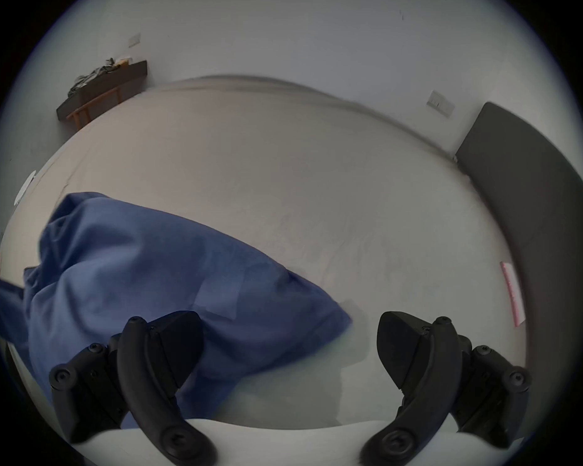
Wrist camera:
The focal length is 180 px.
[request] Point [161, 142] and point [359, 111]: which is further from the camera?
[reply] Looks like point [359, 111].
[request] Estimate depth: point [342, 102]. Give it in m.
[reply] Looks like 0.655 m.
[request] Give an estimate of the distance between point [251, 361] and point [293, 102]. Give it in m.
[reply] Best guess: 0.653 m.
[request] need distance point [161, 142] to point [359, 111]
Give it in m.
[reply] Just about 0.732 m.
[request] What's the distance from my viewpoint to point [393, 108] (m)?
[reply] The depth is 0.708 m.
[request] Looking at this photo, is point [381, 264] farther from the camera than point [293, 102]? Return a boolean.
[reply] False
[request] Measure the straight-line distance from point [381, 264] to point [393, 108]. Give it in m.
[reply] Around 0.999 m.
